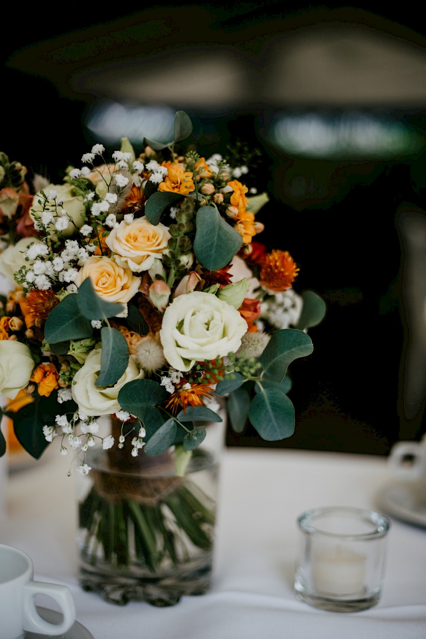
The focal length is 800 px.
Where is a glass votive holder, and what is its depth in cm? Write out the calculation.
Pixel: (340, 558)
Edges: (334, 611), (348, 507)
Size in the image = sqrt((348 - 334)**2 + (611 - 507)**2) = 105 px
Real size ~ 8.1 cm
Distance from the camera = focal length * real size / size in the image = 800 * 8.1 / 105 = 61.7 cm
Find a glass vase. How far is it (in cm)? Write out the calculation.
Pixel: (148, 525)
Edges: (110, 601), (221, 413)
Size in the image = sqrt((221 - 110)**2 + (601 - 413)**2) = 218 px
Real size ~ 16.8 cm
Distance from the camera = focal length * real size / size in the image = 800 * 16.8 / 218 = 61.7 cm
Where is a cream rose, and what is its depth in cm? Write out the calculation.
Pixel: (200, 329)
Edges: (162, 342), (240, 316)
Size in the image = sqrt((240 - 162)**2 + (342 - 316)**2) = 82 px
Real size ~ 5.3 cm
Distance from the camera = focal length * real size / size in the image = 800 * 5.3 / 82 = 51.7 cm
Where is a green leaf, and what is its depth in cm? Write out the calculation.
Pixel: (214, 239)
Edges: (208, 206), (221, 268)
Size in the image = sqrt((221 - 208)**2 + (268 - 206)**2) = 63 px
Real size ~ 4.1 cm
Distance from the camera = focal length * real size / size in the image = 800 * 4.1 / 63 = 52.1 cm
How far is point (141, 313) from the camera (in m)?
0.551
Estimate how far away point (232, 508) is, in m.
0.774
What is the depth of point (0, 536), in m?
0.698
